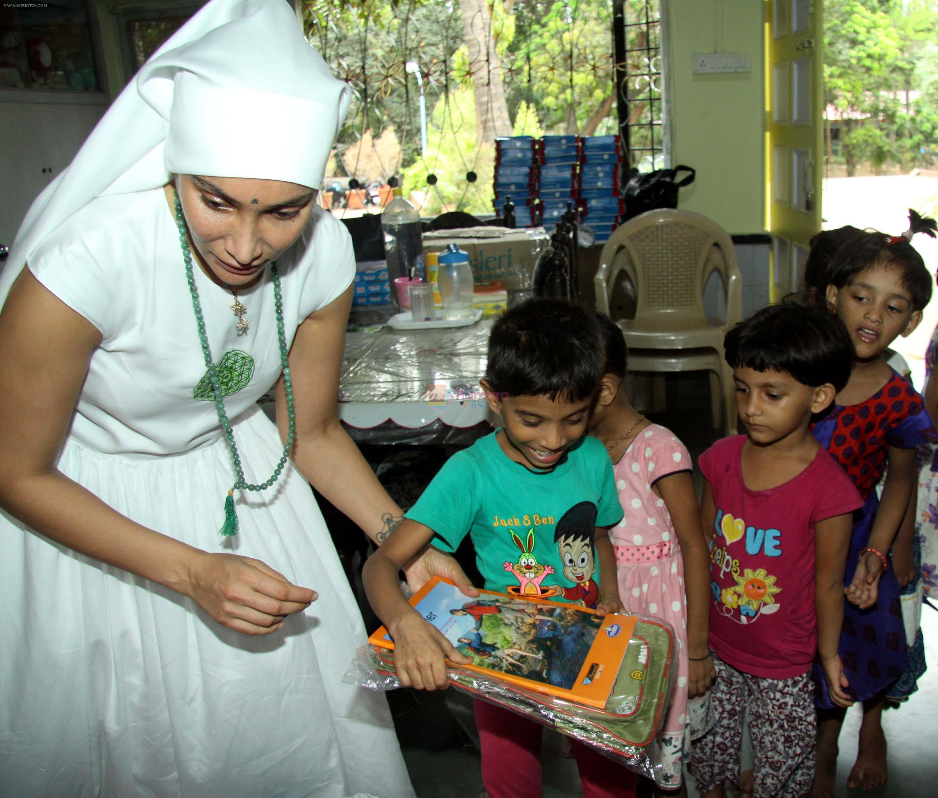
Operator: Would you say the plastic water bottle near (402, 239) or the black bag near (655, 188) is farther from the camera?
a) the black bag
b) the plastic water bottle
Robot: a
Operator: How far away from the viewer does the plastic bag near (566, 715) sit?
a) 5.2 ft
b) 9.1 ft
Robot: a
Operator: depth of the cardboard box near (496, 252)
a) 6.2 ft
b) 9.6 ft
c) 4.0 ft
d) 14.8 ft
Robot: b
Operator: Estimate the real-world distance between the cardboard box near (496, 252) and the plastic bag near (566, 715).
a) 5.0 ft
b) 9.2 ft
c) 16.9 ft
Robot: a
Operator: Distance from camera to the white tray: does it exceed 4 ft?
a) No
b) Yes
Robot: b
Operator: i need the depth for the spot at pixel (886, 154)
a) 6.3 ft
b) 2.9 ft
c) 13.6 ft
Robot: c
